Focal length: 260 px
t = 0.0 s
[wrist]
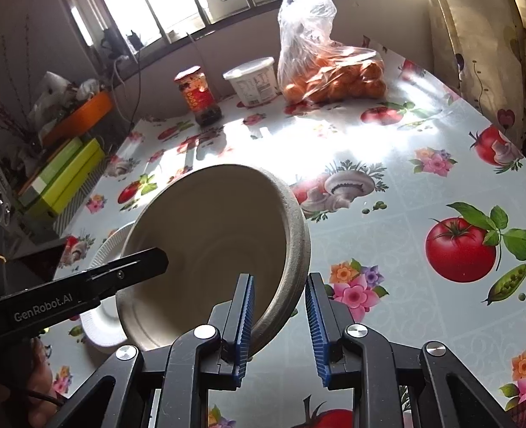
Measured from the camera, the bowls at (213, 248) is 7.6 inches away.
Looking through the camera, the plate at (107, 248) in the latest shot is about 12.8 inches away.
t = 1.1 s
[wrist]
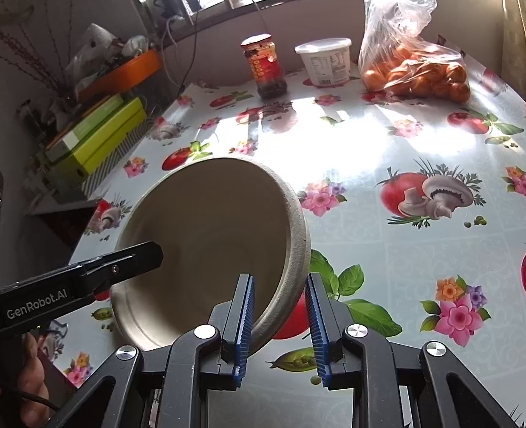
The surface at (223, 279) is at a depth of 7.0 inches.
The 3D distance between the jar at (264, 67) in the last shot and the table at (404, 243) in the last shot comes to 17.3 inches.
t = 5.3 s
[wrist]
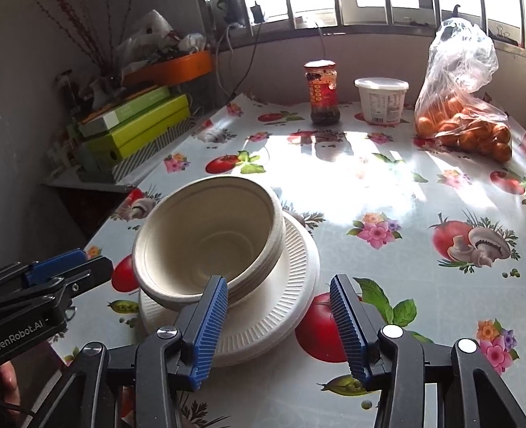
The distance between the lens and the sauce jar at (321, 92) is 19.3 inches.
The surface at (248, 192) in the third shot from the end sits 6.7 inches from the camera.
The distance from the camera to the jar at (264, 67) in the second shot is 18.6 inches.
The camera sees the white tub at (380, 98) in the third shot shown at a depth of 17.8 inches.
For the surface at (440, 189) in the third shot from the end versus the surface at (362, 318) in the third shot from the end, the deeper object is the surface at (440, 189) in the third shot from the end.
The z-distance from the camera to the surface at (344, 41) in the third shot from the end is 22.7 inches.
